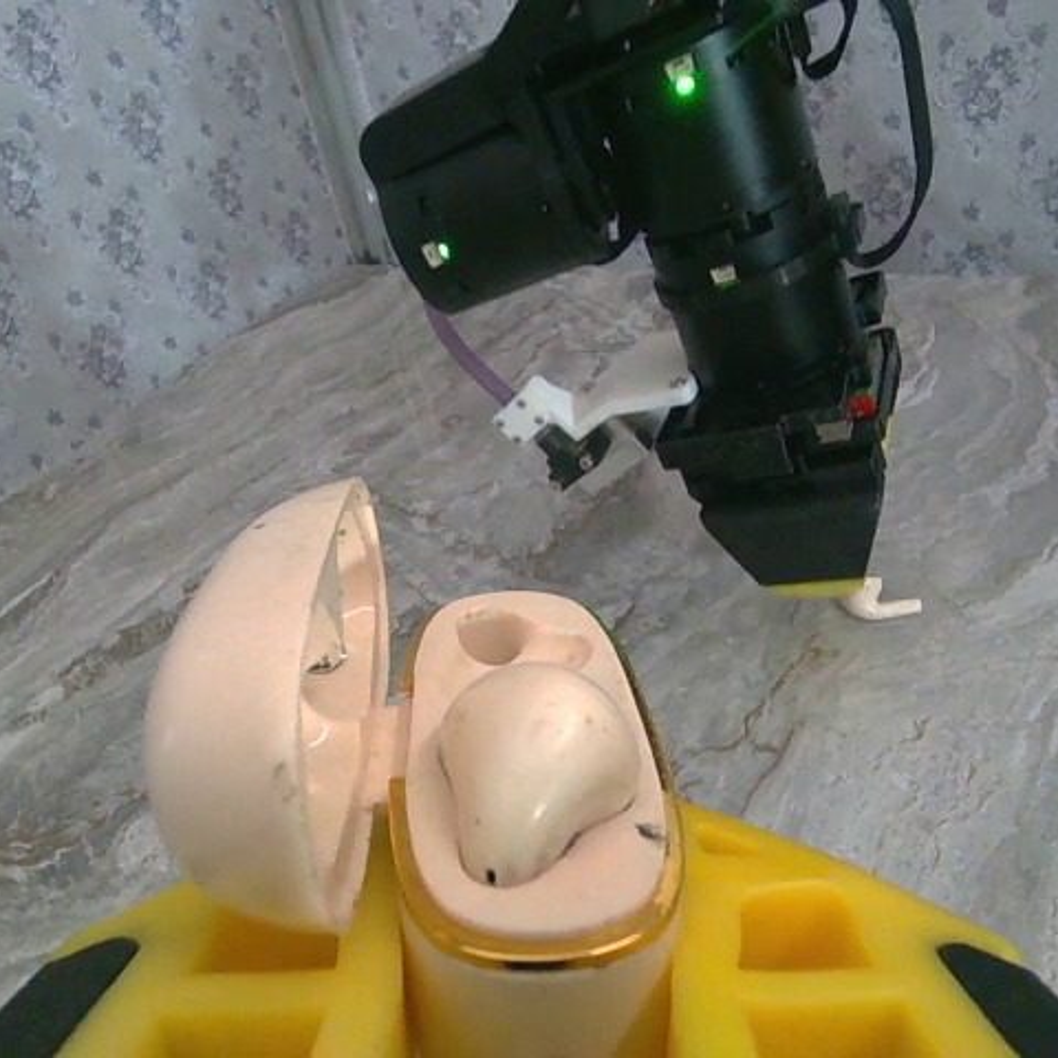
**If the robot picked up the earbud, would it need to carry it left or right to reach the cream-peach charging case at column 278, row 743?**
left

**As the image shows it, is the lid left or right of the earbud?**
left

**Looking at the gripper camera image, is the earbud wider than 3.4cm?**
no

